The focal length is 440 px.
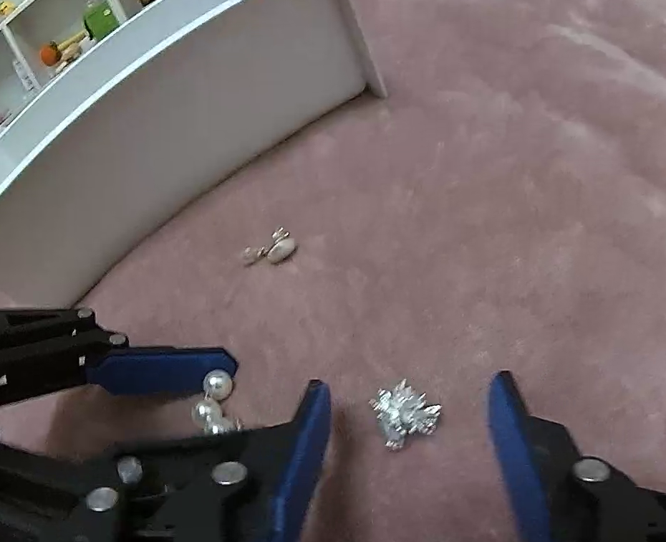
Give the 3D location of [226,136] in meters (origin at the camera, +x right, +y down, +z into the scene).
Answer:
(-0.065, -0.079, 0.250)

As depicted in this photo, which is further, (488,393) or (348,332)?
(348,332)

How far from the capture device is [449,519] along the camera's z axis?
96 mm

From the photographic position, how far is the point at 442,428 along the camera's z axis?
0.375ft

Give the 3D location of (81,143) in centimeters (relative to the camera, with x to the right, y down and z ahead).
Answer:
(-13.9, -6.7, 20.3)

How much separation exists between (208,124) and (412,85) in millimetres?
124

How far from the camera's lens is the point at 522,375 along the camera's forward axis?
0.371ft

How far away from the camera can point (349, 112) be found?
258mm

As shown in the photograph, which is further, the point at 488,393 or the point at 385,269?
the point at 385,269

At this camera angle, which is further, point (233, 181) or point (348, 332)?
point (233, 181)

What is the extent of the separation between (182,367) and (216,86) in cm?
15.2

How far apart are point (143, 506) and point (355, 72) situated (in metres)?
0.26

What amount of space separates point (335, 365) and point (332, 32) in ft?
0.63

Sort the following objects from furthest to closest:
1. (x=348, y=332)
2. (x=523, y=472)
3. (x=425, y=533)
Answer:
(x=348, y=332) > (x=425, y=533) > (x=523, y=472)

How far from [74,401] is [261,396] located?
4.77 inches

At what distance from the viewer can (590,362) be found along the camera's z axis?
105 mm

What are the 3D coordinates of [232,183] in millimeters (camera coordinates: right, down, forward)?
(-61, -52, 257)

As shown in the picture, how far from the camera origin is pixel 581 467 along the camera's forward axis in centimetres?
6.7

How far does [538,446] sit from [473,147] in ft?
0.48

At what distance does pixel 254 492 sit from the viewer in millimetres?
76

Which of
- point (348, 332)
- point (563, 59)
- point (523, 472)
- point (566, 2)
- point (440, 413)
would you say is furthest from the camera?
point (566, 2)

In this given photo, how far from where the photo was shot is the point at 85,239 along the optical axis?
0.804ft

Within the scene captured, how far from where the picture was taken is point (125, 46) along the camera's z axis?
30.9 cm
